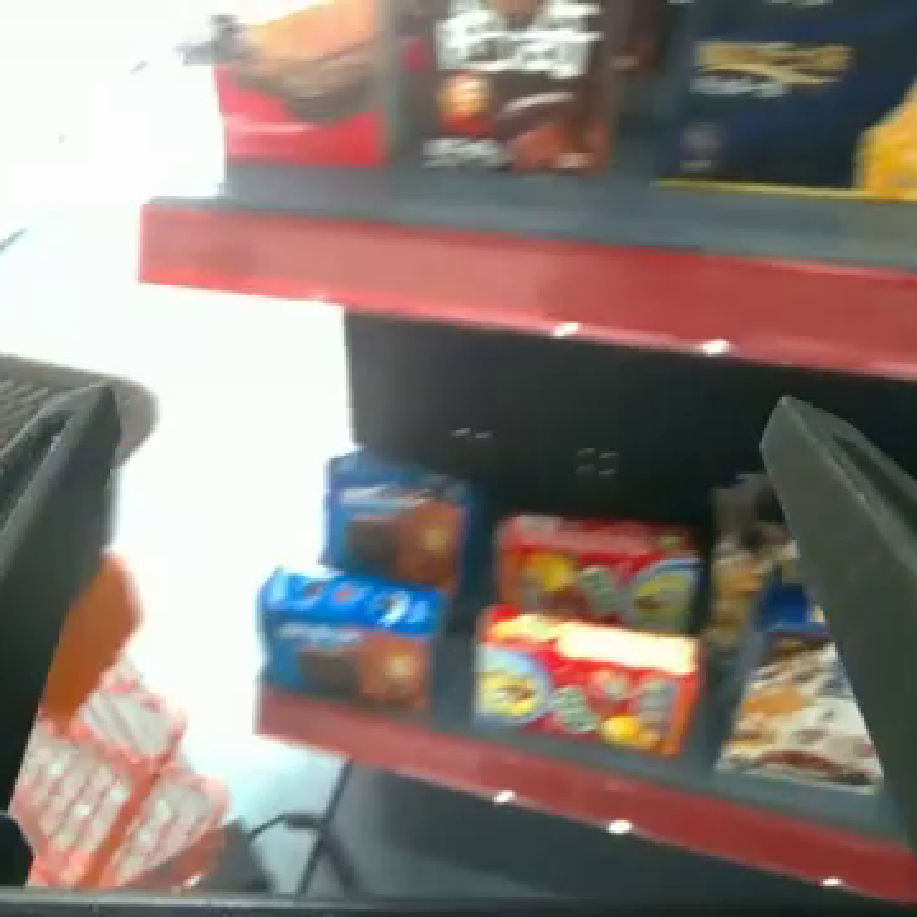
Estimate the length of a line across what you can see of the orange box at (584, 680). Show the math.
Physical size ≈ 15.2 cm
Opposite edges: (476, 662), (697, 700)
Size in pixels = √((697 - 476)² + (700 - 662)²) = 224 px
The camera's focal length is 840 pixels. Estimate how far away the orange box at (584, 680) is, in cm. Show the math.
Depth = focal length · physical size / size in pixels = 840 · 15.2 / 224 = 57.0 cm
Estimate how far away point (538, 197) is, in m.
0.389
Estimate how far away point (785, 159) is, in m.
0.375
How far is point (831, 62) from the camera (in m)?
0.349
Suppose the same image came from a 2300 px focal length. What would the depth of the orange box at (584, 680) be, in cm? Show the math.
Depth = focal length · physical size / size in pixels = 2300 · 15.2 / 224 = 156.1 cm
